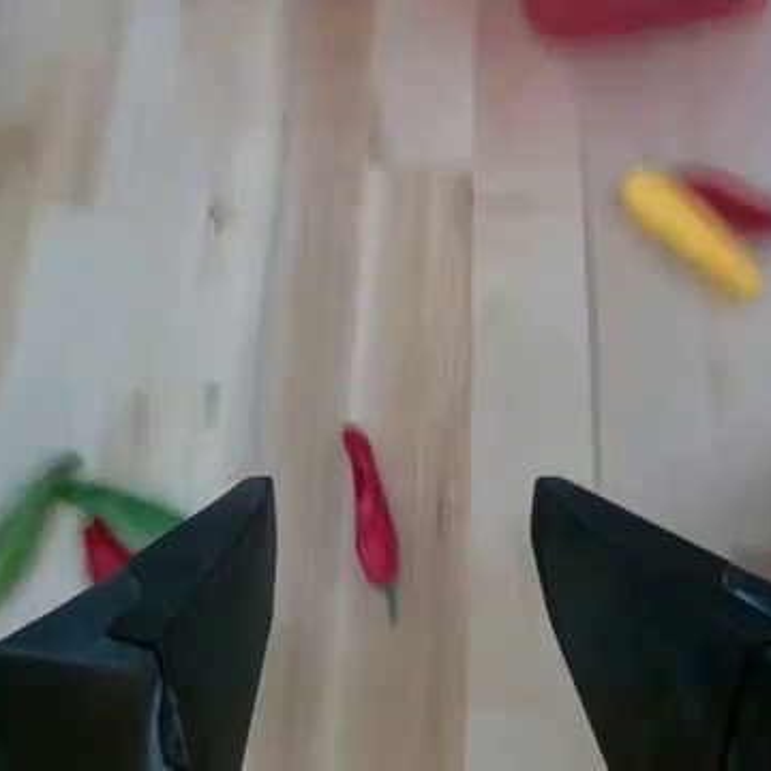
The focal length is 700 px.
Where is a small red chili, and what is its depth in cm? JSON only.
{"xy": [369, 510], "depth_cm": 23.2}
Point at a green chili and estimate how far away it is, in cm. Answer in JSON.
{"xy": [18, 536], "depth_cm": 23.4}
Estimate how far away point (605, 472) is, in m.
0.245
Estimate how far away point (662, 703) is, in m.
0.071
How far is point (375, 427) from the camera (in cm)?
25.0
